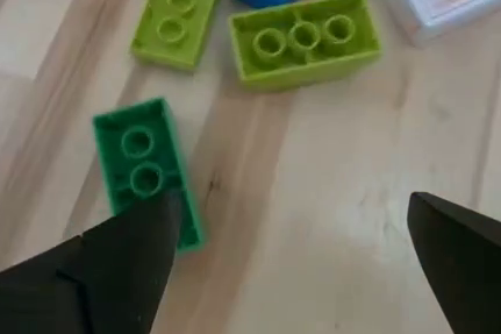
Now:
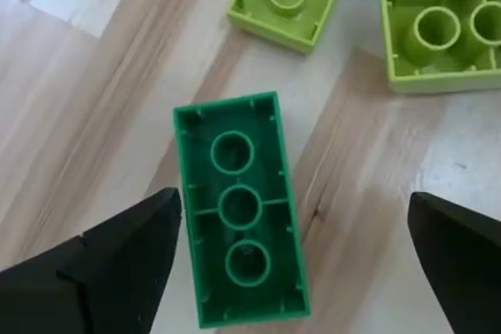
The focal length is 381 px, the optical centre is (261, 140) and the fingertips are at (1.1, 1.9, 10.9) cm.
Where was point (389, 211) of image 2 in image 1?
[265, 174]
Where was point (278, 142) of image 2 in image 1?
[168, 129]
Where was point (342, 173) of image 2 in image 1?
[228, 154]
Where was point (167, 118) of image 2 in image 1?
[89, 128]
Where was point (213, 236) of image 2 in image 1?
[132, 204]
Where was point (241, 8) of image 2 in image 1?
[139, 46]
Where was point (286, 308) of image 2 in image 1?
[186, 244]
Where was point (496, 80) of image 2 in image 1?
[314, 72]
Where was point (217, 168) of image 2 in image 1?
[127, 155]
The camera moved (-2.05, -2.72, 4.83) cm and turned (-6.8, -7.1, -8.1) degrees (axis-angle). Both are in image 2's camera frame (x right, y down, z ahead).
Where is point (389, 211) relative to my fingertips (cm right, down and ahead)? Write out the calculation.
In image 1: (265, 174)
Lens distortion: small
Corrected for the turn = (265, 174) rotated by (6.8, 7.1, 8.1) degrees = (311, 132)
Parallax in y = 132 - 211 = -79 px
Pixels from centre = 132 - 140 = -8 px
Depth = (focal length * move down - pixels from centre * move ahead) / parallax = (381 * (-2.72) - (-8) * 4.83) / (-79) = (-1036.32 - (-38.64)) / (-79) = -997.68 / (-79) = 12.6 cm
Right of the camera = (x - centre x) * depth / focal length = (389 - 261) * 12.6 / 381 = 4.2 cm
Down from the camera = (y - centre y) * depth / focal length = (211 - 140) * 12.6 / 381 = 2.3 cm
From the fingertips = (right, down, depth) - fingertips = (4.2, 2.3, 12.6) - (1.1, 1.9, 10.9) = (3.1, 0.4, 1.7) cm
Between the fingers? maybe
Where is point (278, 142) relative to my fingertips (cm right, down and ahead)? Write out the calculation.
In image 1: (168, 129)
Lens distortion: small
Corrected for the turn = (168, 129) rotated by (6.8, 7.1, 8.1) degrees = (221, 75)
Parallax in y = 75 - 142 = -67 px
Pixels from centre = 75 - 140 = -65 px
Depth = (focal length * move down - pixels from centre * move ahead) / parallax = (381 * (-2.72) - (-65) * 4.83) / (-67) = (-1036.32 - (-313.95)) / (-67) = -722.37 / (-67) = 10.8 cm
Right of the camera = (x - centre x) * depth / focal length = (278 - 261) * 10.8 / 381 = 0.5 cm
Down from the camera = (y - centre y) * depth / focal length = (142 - 140) * 10.8 / 381 = 0.1 cm
From the fingertips = (right, down, depth) - fingertips = (0.5, 0.1, 10.8) - (1.1, 1.9, 10.9) = (-0.6, -1.8, -0.1) cm
Between the fingers? maybe
